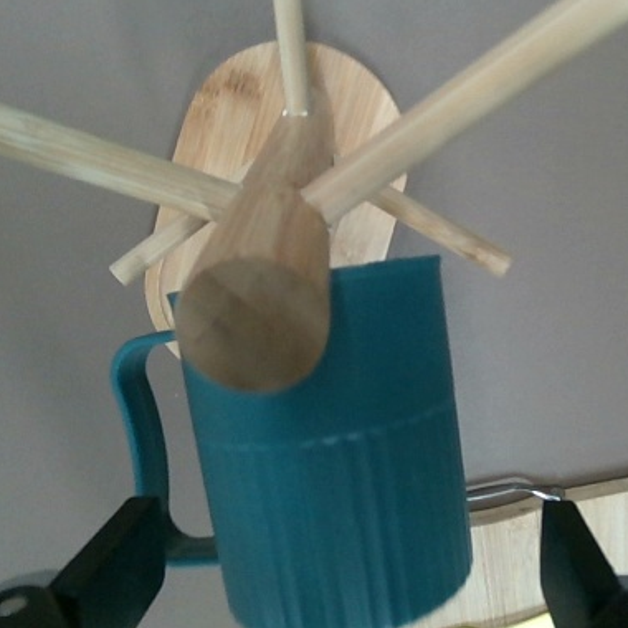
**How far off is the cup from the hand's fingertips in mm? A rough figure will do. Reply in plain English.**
The distance from the fingertips to the cup is 51 millimetres.

